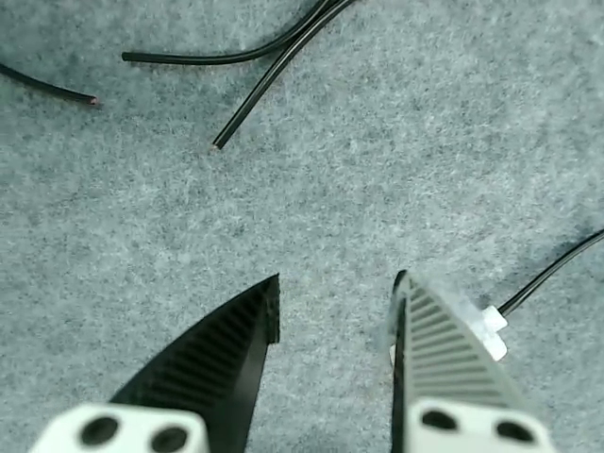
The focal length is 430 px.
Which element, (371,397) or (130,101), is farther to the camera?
(371,397)

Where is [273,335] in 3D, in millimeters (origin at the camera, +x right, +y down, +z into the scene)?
(-8, 32, 124)

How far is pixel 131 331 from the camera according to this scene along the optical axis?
222mm

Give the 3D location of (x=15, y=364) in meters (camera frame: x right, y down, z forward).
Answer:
(-0.157, 0.076, 0.234)

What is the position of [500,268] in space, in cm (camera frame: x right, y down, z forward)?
(9.4, 2.0, 20.2)

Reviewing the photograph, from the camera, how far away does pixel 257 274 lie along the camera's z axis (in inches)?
8.09

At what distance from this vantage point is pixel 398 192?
0.616 feet

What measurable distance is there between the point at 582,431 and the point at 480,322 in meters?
0.107

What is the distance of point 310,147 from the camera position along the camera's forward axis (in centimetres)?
18.2

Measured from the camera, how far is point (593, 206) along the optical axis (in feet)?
0.617

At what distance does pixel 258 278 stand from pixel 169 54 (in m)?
0.105

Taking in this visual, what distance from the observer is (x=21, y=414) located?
9.80 inches

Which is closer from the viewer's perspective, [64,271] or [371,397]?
[64,271]

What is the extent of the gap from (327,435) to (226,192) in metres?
0.155

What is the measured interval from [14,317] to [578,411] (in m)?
0.308

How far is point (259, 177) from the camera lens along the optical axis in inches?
7.40

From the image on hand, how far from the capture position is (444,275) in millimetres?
204

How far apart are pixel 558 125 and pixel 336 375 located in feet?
0.519

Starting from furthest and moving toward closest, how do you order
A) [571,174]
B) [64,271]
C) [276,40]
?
[64,271]
[571,174]
[276,40]

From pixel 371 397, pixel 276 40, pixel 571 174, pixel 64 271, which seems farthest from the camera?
pixel 371 397

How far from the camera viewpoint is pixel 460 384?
83mm

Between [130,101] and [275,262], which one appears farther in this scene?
[275,262]

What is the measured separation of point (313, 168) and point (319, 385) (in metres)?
0.121
